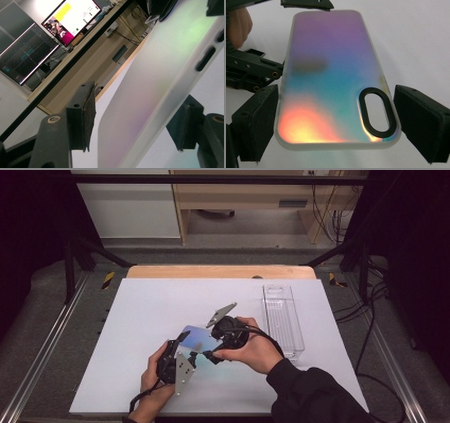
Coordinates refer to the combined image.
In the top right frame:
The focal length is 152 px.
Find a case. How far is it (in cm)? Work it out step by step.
Position in the image: (332, 70)
Endpoints: (281, 81), (385, 78)
Span in the image = √((385 - 281)² + (81 - 78)²) = 104 px
Real span ≈ 6.6 cm
Distance from the camera = focal length × real span / span in the image = 152 × 6.6 / 104 = 9.6 cm
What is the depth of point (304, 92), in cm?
9.1
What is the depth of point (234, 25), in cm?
14.5
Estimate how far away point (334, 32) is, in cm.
14.1
